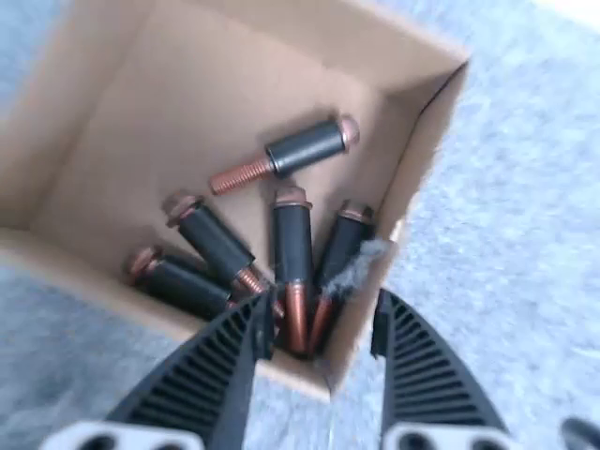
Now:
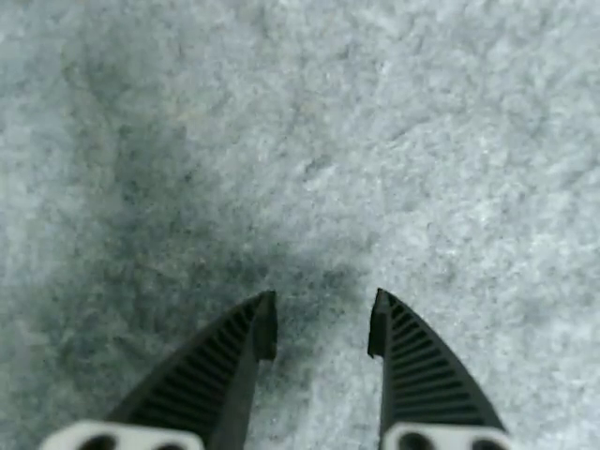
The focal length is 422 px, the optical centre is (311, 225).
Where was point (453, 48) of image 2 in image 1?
out of view
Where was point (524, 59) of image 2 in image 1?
out of view
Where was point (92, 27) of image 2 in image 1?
out of view
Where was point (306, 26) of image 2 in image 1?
out of view
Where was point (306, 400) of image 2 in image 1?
out of view
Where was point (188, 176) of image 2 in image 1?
out of view
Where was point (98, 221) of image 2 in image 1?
out of view
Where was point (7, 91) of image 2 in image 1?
out of view
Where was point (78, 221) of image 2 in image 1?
out of view
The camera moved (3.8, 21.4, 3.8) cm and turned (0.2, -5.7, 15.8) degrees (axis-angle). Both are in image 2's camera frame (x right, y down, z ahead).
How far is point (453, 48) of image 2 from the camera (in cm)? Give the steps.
In image 1: out of view, so can't triangulate
Estimated depth ~ 14.6 cm
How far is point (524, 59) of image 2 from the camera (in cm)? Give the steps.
In image 1: out of view, so can't triangulate
Estimated depth ~ 14.4 cm
